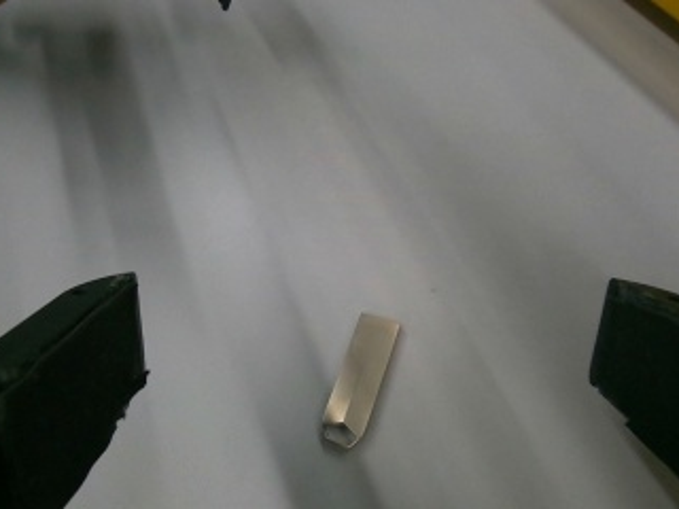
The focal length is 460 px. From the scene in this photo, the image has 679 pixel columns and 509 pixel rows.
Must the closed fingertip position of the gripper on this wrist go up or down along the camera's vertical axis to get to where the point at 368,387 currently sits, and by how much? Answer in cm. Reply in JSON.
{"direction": "down", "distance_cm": 3.1}

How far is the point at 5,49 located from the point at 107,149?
0.344 feet

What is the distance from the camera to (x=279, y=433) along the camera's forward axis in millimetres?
131

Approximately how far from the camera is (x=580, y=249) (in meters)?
0.150

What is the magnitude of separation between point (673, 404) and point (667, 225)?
0.098 metres

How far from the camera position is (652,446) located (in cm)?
7.9

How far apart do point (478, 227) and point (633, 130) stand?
7.1 cm

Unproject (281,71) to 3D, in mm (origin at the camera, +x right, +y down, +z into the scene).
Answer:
(-26, -81, 203)

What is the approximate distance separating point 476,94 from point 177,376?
6.01 inches

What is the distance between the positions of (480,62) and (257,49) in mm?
99

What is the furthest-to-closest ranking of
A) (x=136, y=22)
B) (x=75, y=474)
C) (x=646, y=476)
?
(x=136, y=22), (x=646, y=476), (x=75, y=474)

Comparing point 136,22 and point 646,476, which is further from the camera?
point 136,22

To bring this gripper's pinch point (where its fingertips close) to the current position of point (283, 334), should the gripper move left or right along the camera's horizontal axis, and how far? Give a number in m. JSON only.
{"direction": "left", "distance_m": 0.022}

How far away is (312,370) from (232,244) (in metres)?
0.054

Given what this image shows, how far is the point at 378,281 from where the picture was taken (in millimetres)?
151

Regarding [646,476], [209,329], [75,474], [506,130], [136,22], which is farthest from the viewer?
[136,22]

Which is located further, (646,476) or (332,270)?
(332,270)

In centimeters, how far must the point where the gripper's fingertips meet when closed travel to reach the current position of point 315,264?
4.5

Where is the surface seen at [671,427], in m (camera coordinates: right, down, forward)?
(0.053, 0.028, 0.075)

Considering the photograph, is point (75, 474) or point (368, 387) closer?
point (75, 474)

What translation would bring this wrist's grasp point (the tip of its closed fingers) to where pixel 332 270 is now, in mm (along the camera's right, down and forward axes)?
(-7, -1, 41)

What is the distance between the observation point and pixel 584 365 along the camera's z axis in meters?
0.132

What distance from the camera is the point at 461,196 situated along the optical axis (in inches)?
6.42

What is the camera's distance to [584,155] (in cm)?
16.6

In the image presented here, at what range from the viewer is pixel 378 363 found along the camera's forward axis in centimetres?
13.4

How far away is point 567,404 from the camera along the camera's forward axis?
5.04 inches

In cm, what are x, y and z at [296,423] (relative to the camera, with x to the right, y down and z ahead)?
(-1.3, 4.8, 13.2)
